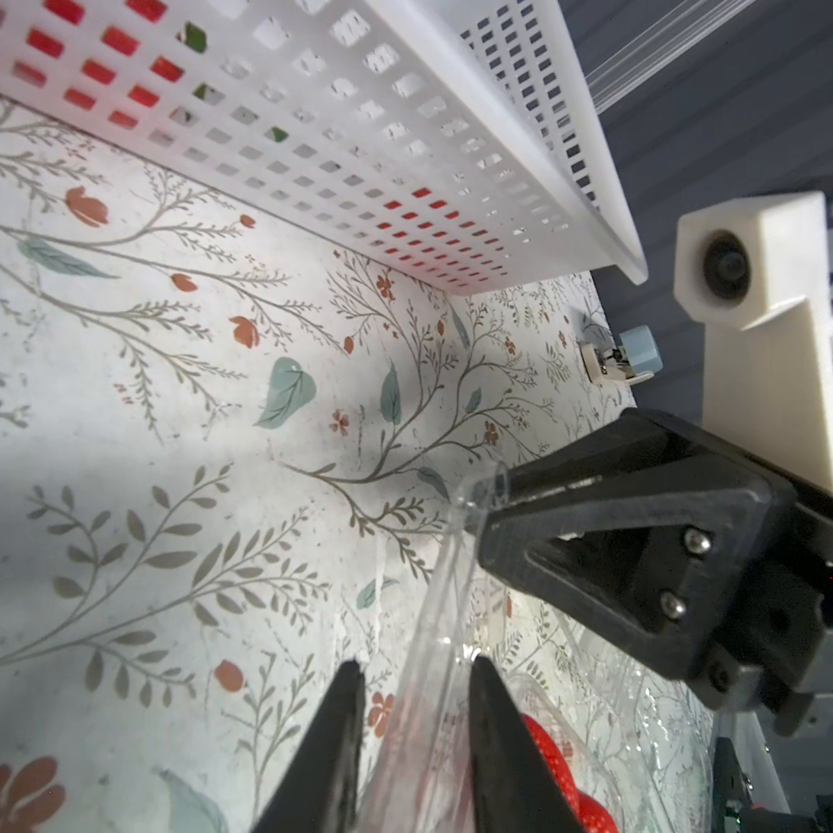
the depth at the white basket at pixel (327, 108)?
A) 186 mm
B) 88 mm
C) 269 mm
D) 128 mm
D)
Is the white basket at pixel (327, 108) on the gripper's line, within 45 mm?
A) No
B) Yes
A)
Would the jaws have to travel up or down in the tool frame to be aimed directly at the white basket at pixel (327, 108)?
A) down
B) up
B)
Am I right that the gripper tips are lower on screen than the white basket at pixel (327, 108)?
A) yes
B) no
A)
